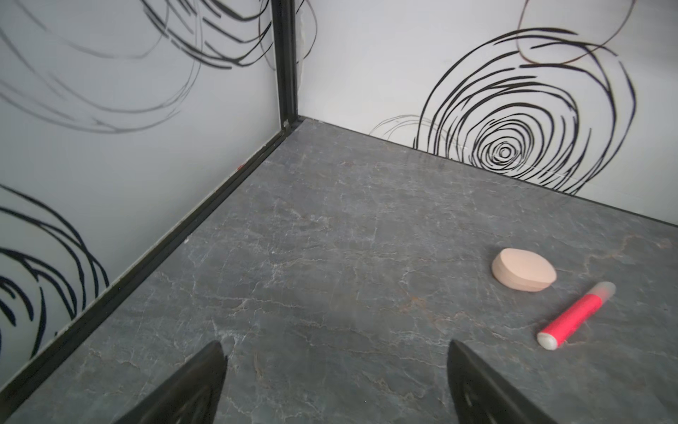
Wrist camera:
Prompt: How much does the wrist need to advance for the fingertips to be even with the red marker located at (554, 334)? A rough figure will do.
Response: around 0.09 m

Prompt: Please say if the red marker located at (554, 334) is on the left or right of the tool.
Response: right

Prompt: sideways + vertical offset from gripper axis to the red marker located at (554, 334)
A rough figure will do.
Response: right by 0.21 m / down by 0.11 m

